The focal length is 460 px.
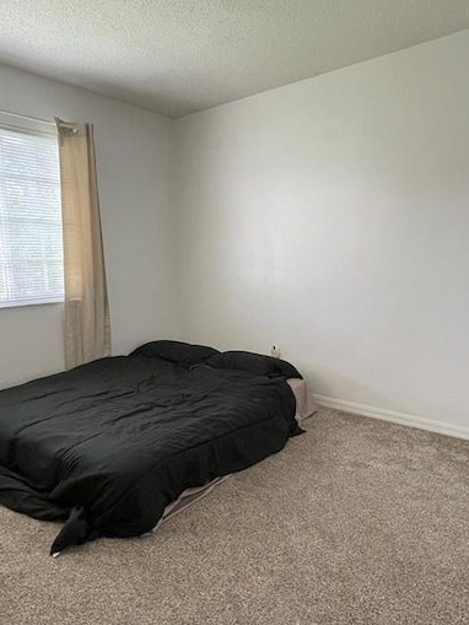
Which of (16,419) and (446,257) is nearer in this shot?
(16,419)

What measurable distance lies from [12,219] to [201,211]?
181 cm

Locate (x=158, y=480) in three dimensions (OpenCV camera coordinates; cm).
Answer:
(-36, 80, 210)

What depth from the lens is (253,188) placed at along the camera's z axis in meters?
4.15

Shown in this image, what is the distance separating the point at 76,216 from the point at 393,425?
2913 millimetres

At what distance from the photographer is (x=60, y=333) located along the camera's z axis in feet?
11.9

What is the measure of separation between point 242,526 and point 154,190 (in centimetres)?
328

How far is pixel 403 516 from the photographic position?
227 cm

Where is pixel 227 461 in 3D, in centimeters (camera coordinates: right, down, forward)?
(-5, 85, 256)

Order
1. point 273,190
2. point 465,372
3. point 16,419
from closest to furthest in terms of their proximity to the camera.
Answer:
point 16,419 < point 465,372 < point 273,190

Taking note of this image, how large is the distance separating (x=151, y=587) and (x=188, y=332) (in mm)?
3140

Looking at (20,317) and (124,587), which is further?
(20,317)

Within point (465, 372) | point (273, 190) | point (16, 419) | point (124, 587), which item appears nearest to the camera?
point (124, 587)

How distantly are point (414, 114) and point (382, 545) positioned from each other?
2.73m

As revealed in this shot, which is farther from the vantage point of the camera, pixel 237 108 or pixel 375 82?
pixel 237 108

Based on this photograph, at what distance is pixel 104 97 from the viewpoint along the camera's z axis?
3.94 metres

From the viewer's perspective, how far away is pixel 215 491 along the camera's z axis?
94.8 inches

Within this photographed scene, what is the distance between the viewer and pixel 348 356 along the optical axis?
3.74 metres

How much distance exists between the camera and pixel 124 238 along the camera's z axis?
13.6 feet

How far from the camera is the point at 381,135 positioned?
349 cm

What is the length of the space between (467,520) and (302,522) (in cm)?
78

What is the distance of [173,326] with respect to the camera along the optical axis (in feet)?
15.4

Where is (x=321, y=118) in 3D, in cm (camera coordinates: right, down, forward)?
(63, -147, 376)
